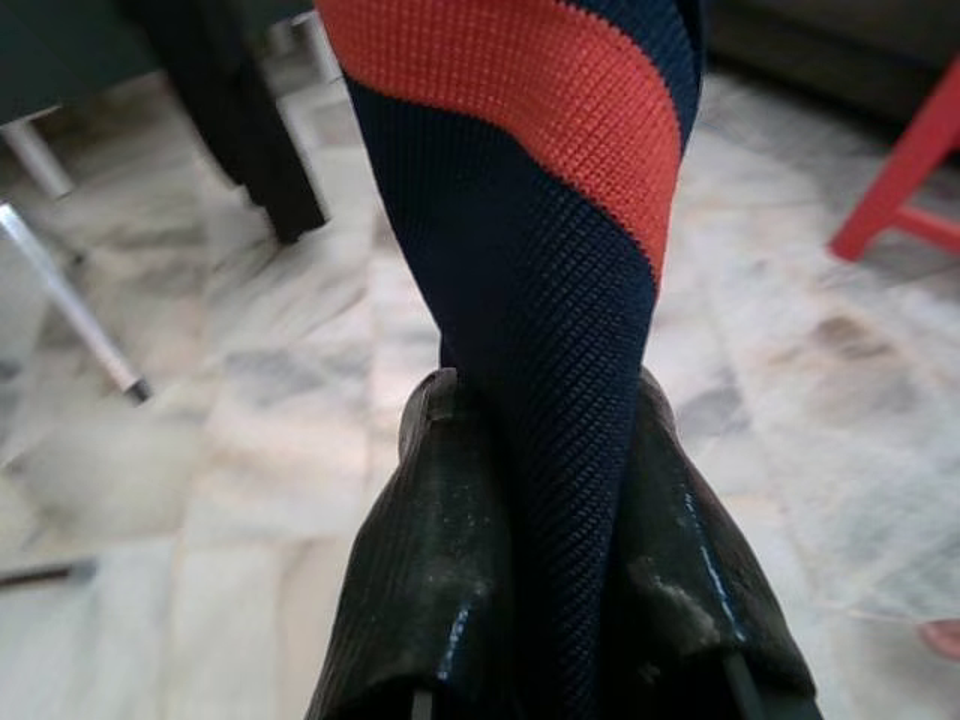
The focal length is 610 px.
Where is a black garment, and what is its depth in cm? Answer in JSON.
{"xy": [195, 36], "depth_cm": 83.5}
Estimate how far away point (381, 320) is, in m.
1.057
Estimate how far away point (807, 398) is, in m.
0.925
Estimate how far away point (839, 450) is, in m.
0.873
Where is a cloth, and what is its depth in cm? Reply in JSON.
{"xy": [525, 123], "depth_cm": 5.8}
